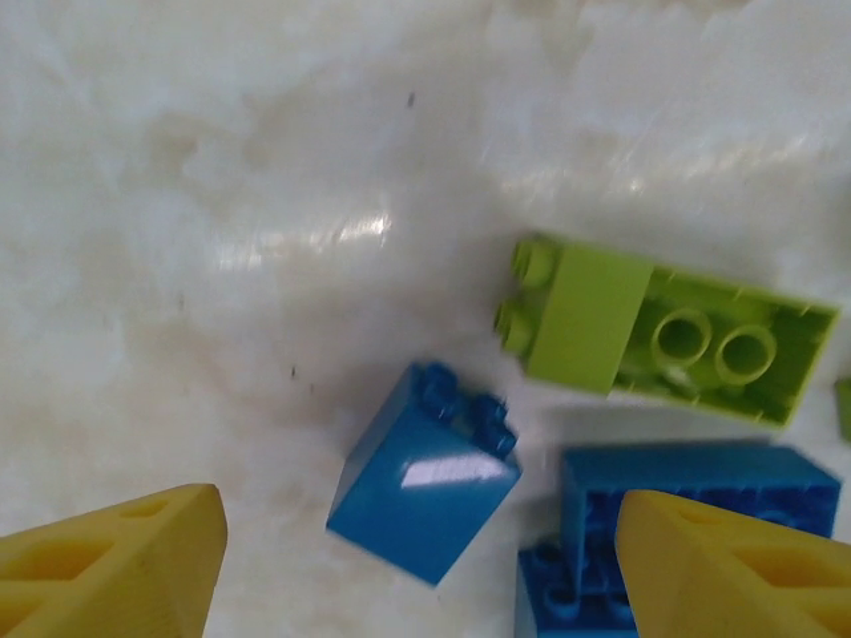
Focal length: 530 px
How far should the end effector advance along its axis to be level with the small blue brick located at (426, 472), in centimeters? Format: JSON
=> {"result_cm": 2.5}
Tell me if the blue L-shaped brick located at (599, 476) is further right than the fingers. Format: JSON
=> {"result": true}
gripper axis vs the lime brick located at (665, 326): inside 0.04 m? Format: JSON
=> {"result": false}
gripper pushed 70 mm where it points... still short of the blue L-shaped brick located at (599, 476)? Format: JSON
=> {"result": false}
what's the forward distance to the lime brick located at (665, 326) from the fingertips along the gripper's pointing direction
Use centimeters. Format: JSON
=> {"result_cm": 4.5}
